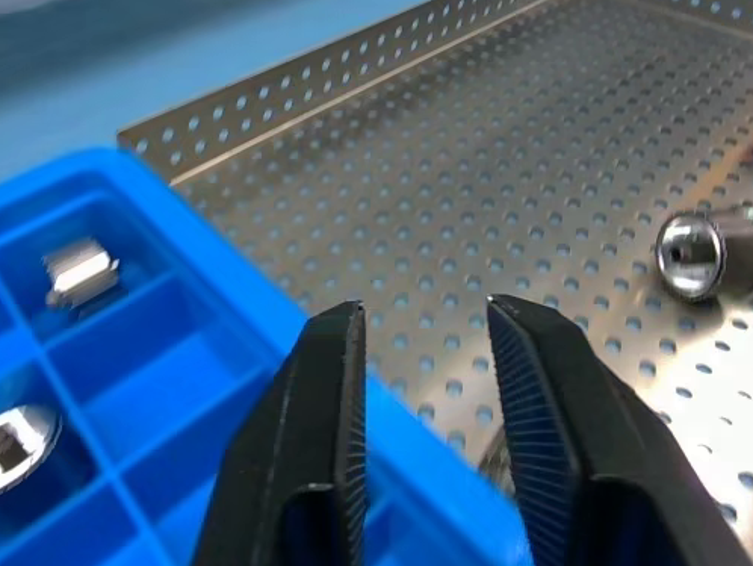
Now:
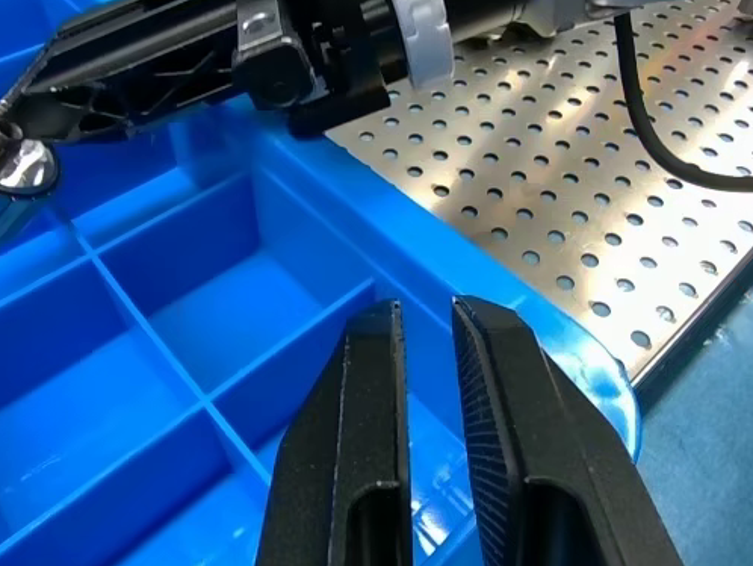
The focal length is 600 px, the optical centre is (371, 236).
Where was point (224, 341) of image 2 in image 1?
out of view
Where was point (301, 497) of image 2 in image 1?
on the gripper
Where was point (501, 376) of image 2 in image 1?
on the gripper
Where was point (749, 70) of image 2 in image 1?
out of view
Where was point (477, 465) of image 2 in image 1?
on the gripper
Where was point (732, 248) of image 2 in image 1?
out of view
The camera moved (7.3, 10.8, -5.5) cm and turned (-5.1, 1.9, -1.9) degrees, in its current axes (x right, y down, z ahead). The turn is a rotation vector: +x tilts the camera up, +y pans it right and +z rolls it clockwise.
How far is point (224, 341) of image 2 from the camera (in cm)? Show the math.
Match in image 1: out of view, so can't triangulate
Estimated depth: about 18.2 cm
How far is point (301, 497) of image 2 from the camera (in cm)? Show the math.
Match in image 1: it moves with the camera, so can't triangulate
Estimated depth: about 6.1 cm
